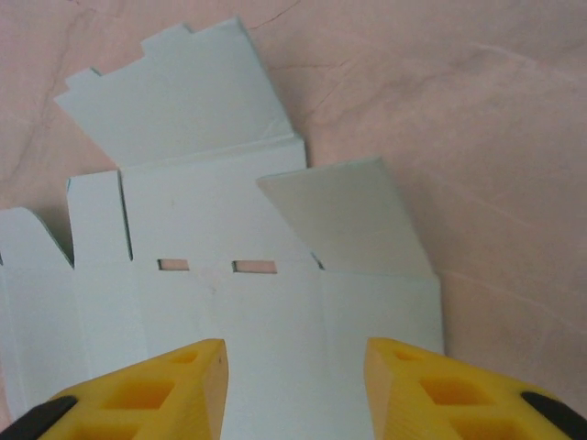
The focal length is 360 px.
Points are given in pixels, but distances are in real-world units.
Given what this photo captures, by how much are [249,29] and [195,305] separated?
4.40 inches

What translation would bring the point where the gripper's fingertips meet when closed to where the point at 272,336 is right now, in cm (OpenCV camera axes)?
(-0.8, 0.9, 4.3)

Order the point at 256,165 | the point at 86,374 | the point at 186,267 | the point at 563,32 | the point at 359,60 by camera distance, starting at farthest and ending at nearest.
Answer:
the point at 86,374 → the point at 186,267 → the point at 256,165 → the point at 359,60 → the point at 563,32

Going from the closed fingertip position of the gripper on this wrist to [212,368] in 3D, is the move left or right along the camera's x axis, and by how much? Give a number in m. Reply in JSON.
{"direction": "left", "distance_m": 0.019}

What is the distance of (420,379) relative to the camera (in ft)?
0.226

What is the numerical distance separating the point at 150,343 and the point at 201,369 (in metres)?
0.119

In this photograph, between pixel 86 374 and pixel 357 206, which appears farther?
pixel 86 374

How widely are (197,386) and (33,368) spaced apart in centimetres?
25.0

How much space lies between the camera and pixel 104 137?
15.5 centimetres

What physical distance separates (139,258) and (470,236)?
0.142 m

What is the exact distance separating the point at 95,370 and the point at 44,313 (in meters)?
0.057

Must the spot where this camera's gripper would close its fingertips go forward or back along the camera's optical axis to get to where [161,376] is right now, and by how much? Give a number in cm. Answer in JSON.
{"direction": "back", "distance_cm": 2.1}

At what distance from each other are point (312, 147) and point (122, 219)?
0.106 metres

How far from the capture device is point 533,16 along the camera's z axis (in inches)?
3.38

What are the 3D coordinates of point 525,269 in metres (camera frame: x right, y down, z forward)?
(0.061, 0.012, 0.093)

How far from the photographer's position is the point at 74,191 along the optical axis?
18.9cm

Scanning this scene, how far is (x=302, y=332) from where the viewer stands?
0.129m

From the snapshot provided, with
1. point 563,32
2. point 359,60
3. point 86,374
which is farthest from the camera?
point 86,374

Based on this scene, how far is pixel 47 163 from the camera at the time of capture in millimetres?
207

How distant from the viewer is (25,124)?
0.215 metres

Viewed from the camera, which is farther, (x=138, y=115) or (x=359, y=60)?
(x=138, y=115)

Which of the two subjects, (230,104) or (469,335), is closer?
(469,335)

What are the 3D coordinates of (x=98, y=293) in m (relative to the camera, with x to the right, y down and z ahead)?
(-0.103, 0.039, 0.194)

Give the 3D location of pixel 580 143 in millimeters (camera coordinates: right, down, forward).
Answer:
(69, -18, 84)

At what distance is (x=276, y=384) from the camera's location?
0.139 metres

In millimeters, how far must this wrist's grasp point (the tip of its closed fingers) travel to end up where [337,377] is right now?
40

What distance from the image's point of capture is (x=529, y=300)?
0.306 ft
